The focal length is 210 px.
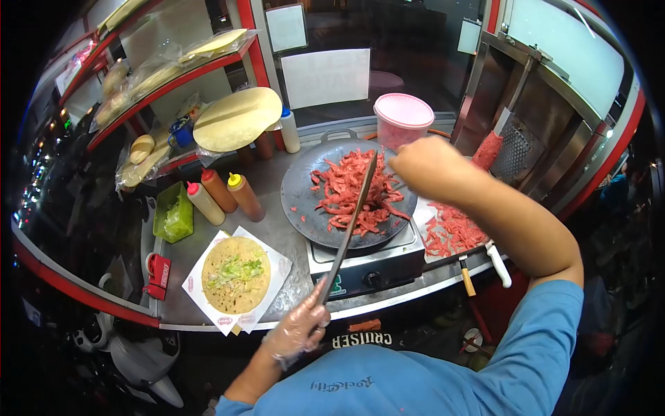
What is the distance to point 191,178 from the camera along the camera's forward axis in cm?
104.5

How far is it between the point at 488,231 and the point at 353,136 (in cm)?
49.0

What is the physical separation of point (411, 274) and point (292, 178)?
0.39m

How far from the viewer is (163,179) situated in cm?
98.9

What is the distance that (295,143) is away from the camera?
80.0 centimetres

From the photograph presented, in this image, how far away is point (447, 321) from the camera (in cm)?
119.9

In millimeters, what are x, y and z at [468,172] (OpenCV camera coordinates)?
(153, -49, 215)

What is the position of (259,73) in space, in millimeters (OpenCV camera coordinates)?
(-252, -449, 544)

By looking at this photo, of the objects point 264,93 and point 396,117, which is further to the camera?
point 396,117

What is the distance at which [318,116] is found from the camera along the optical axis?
967mm

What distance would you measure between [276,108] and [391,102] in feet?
1.33

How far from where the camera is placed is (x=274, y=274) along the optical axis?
1.878 ft

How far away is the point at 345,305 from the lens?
0.53m

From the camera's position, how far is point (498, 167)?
0.54 m

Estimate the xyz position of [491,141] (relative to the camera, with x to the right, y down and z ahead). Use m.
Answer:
(0.397, -0.186, 0.424)

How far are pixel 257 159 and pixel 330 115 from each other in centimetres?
40.8

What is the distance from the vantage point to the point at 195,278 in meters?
0.57

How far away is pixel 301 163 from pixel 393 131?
37.0 cm

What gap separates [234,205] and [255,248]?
0.19 meters
